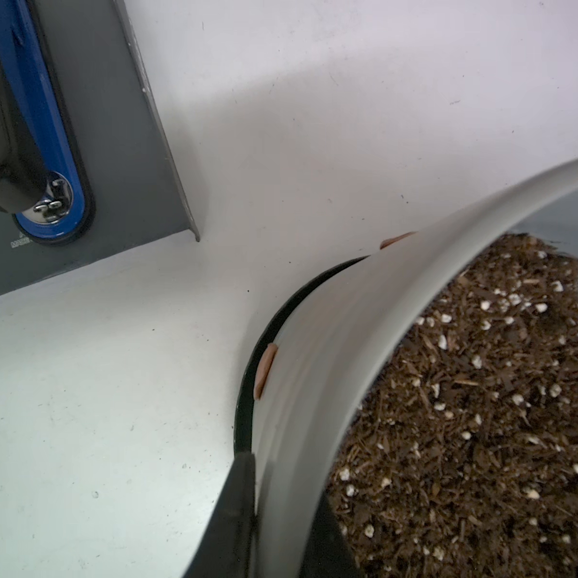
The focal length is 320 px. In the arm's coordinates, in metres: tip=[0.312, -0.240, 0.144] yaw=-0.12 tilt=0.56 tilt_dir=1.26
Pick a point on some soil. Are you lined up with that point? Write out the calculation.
Soil: at (512, 464)
Where the gripper would land: (274, 468)
Gap right in the image ≈ 0.096 m
Gap up in the image ≈ -0.014 m
Image right, in the arm's axes = (cos(yaw), sin(yaw)) = (cos(-0.12), sin(-0.12)) = (0.993, -0.120)
Image up, in the arm's axes = (-sin(yaw), cos(yaw)) = (0.120, 0.993)
Move = gap right × image right + gap up × image up = 0.096 × (0.993, -0.120) + (-0.014) × (0.120, 0.993) = (0.094, -0.025) m
New position = tip + move = (0.312, -0.240) + (0.094, -0.025) = (0.406, -0.265) m
Distance to move = √(0.094² + (-0.025)²) = 0.097 m
Lined up (within 0.02 m)? 0.097 ≥ 0.02, so no
